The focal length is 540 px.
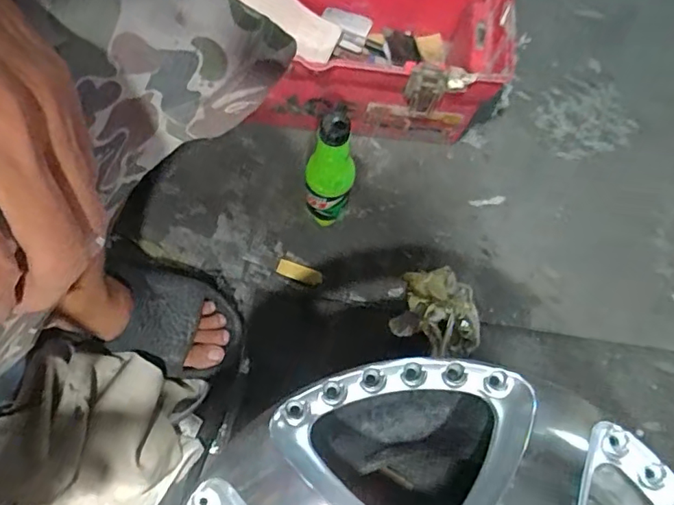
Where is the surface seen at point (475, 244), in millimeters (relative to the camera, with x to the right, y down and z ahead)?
(178, -10, 711)

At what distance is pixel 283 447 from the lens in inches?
15.57

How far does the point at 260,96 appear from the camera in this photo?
0.863 feet

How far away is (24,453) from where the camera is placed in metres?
0.51

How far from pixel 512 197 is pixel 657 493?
1.328 ft

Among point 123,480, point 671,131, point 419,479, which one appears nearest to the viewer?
point 123,480

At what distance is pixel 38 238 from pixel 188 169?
0.57 metres

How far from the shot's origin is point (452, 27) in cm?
78.0

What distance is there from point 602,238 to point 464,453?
0.37 metres

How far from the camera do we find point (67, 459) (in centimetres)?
51.9

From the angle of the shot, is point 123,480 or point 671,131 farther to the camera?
point 671,131

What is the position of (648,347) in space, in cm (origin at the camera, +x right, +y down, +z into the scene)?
(37.5, 11.6, 67.4)

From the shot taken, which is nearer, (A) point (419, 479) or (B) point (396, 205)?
(A) point (419, 479)

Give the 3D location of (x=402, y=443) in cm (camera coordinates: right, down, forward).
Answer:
(5.8, 17.1, 47.9)

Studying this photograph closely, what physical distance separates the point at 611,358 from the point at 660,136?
318 millimetres

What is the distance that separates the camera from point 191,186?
0.72 meters

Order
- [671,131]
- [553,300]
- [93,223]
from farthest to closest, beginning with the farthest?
[671,131], [553,300], [93,223]

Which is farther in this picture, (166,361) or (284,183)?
(284,183)

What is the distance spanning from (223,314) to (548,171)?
46.8 centimetres

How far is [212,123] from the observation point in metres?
0.27

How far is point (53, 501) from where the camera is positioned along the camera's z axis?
1.647ft

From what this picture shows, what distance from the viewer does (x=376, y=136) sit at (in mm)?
744

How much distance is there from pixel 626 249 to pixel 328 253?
1.235ft
